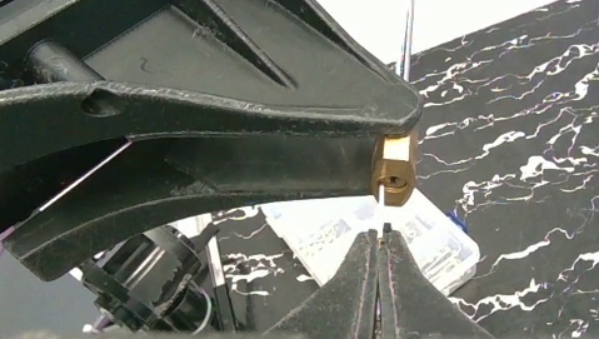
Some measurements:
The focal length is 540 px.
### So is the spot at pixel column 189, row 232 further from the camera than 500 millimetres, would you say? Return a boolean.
true

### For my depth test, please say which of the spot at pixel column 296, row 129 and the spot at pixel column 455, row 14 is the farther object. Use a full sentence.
Seen from the camera, of the spot at pixel column 296, row 129 and the spot at pixel column 455, row 14 the further one is the spot at pixel column 455, row 14.

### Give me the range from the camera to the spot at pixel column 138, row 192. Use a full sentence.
Along the camera's viewing axis, the spot at pixel column 138, row 192 is 176 millimetres out.

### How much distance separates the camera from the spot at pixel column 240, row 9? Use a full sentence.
The distance from the camera to the spot at pixel column 240, row 9 comes out to 158 millimetres.

